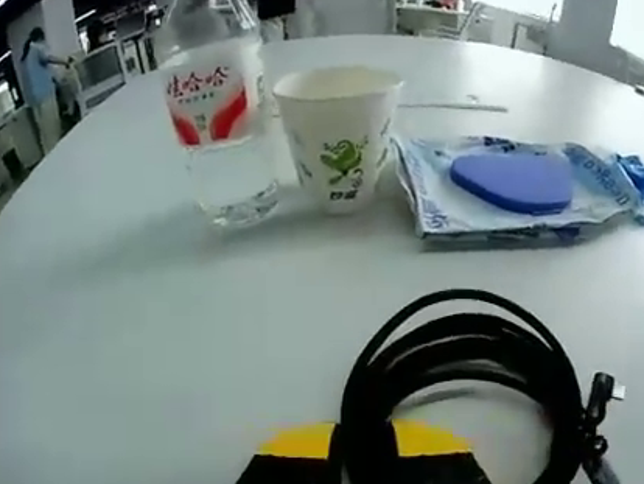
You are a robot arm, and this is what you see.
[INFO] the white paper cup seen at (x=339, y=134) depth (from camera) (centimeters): 16.5
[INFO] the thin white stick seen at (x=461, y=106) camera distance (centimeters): 34.8
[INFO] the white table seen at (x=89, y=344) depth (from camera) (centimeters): 15.5
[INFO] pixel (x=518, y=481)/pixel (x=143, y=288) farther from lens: pixel (x=143, y=288)
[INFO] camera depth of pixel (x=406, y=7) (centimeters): 258.3
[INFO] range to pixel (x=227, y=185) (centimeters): 18.7
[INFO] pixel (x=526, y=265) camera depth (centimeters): 16.9
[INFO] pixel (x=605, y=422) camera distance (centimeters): 9.4
